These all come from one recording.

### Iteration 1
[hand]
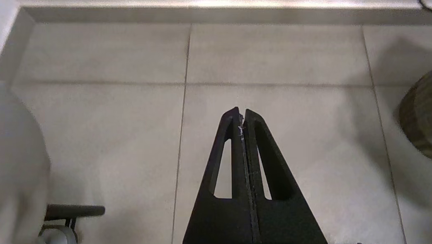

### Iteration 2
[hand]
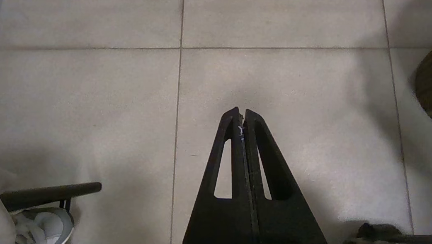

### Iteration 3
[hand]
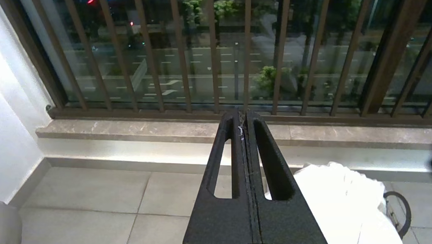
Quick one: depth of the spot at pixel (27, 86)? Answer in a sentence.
The z-distance from the camera to the spot at pixel (27, 86) is 119.9 centimeters.
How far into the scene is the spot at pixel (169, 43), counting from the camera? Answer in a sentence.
From the lens, the spot at pixel (169, 43) is about 106.4 centimeters away.
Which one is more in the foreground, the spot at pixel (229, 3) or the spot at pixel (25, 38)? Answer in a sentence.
Of the spot at pixel (229, 3) and the spot at pixel (25, 38), the lower depth value goes to the spot at pixel (229, 3).
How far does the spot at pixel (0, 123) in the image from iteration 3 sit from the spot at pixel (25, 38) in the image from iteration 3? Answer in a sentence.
Going straight from the spot at pixel (25, 38) in the image from iteration 3 to the spot at pixel (0, 123) in the image from iteration 3 covers 39.7 centimeters.
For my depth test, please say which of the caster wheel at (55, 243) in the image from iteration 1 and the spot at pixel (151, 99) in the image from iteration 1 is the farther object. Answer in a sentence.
Of the caster wheel at (55, 243) in the image from iteration 1 and the spot at pixel (151, 99) in the image from iteration 1, the one farther from the camera is the spot at pixel (151, 99) in the image from iteration 1.
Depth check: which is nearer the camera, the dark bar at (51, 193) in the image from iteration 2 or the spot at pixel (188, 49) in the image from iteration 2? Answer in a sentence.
Looking at the dark bar at (51, 193) in the image from iteration 2 and the spot at pixel (188, 49) in the image from iteration 2, the camera sits closer to the dark bar at (51, 193) in the image from iteration 2.
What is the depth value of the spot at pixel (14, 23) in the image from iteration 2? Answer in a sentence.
Measured from the camera, the spot at pixel (14, 23) in the image from iteration 2 is 83.6 centimeters away.
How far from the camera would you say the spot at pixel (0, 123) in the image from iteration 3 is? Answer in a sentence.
The spot at pixel (0, 123) in the image from iteration 3 sits 120.0 centimeters from the camera.
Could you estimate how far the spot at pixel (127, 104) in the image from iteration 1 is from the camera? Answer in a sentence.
The distance from the camera to the spot at pixel (127, 104) in the image from iteration 1 is 86.0 centimeters.
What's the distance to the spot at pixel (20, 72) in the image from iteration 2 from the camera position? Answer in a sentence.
Measured from the camera, the spot at pixel (20, 72) in the image from iteration 2 is 80.1 centimeters away.
